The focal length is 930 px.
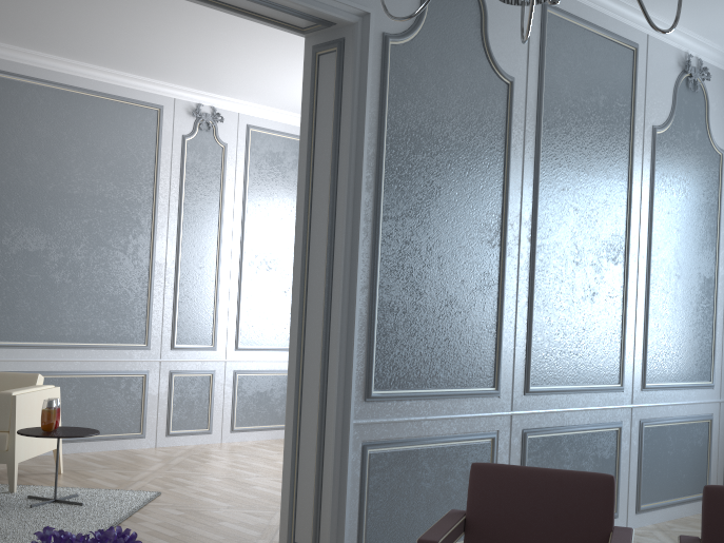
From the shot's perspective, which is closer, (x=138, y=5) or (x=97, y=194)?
(x=138, y=5)

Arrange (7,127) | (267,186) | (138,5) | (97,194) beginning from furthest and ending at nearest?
(267,186), (97,194), (7,127), (138,5)

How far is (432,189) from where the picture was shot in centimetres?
387

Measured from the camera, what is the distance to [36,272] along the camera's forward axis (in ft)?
21.3

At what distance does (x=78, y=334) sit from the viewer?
670 centimetres

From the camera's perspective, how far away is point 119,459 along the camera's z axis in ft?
21.4

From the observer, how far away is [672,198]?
17.0 feet

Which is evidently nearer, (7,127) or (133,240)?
(7,127)

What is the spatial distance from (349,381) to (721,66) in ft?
11.2

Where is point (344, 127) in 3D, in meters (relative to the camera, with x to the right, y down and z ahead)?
(-0.07, -0.55, 3.62)

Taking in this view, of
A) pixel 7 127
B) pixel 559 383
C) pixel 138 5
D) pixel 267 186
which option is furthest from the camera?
pixel 267 186

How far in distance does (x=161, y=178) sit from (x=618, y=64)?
370cm

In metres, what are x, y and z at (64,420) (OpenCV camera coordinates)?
(-2.09, 1.05, 6.63)

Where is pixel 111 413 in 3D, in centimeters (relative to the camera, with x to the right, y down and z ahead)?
(-183, 104, 687)

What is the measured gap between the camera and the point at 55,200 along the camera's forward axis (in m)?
6.60

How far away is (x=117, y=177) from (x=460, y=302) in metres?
3.75

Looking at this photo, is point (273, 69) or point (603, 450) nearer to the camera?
point (603, 450)

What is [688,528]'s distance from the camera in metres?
4.99

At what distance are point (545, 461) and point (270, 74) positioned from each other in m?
3.57

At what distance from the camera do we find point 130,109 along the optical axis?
6.98 meters

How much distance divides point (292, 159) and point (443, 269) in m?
4.29

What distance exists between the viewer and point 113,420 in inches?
271

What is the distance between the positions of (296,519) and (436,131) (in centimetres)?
167
